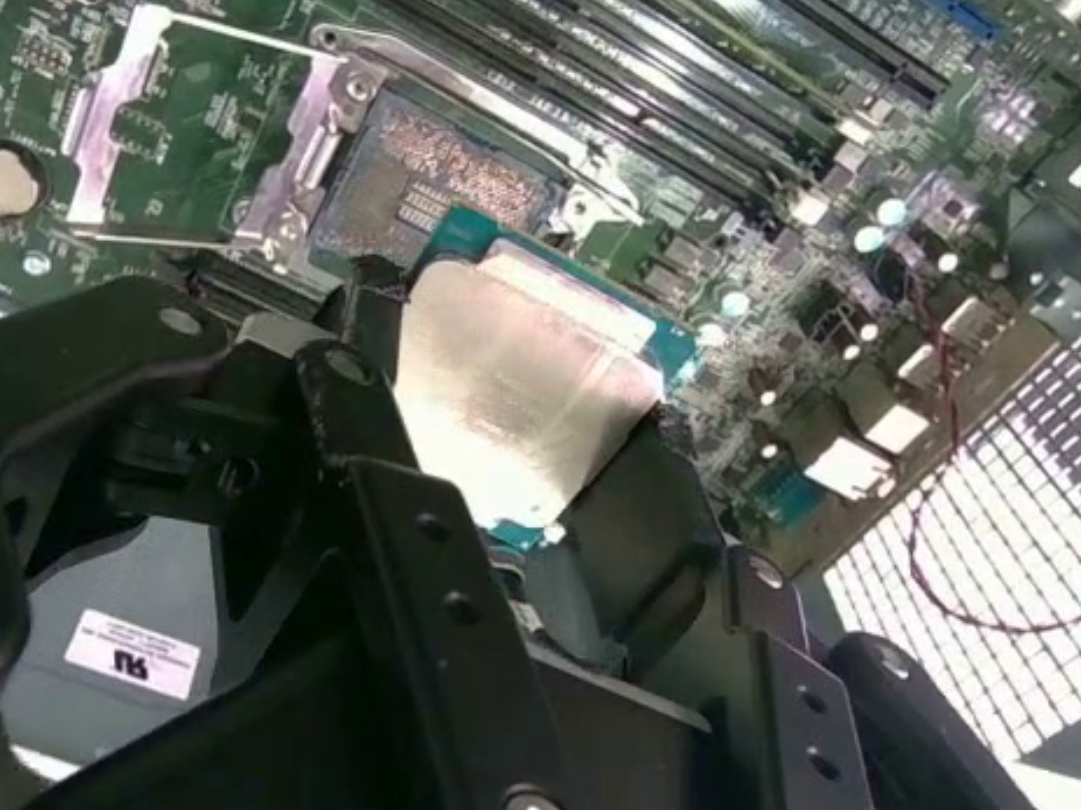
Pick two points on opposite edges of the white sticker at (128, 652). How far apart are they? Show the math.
Actual span ≈ 2.9 cm
Opposite edges: (75, 633), (192, 675)
Span in the image = √((192 − 75)² + (675 − 633)²) = 124 px
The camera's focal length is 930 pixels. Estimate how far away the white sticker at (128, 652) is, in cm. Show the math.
Depth = focal length × actual span ÷ span in the image = 930 × 2.9 ÷ 124 = 21.8 cm
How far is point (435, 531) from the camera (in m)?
0.087
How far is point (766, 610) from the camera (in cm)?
11.1
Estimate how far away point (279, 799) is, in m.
0.064
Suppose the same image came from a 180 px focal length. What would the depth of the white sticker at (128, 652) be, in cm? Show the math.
Depth = focal length × actual span ÷ span in the image = 180 × 2.9 ÷ 124 = 4.2 cm
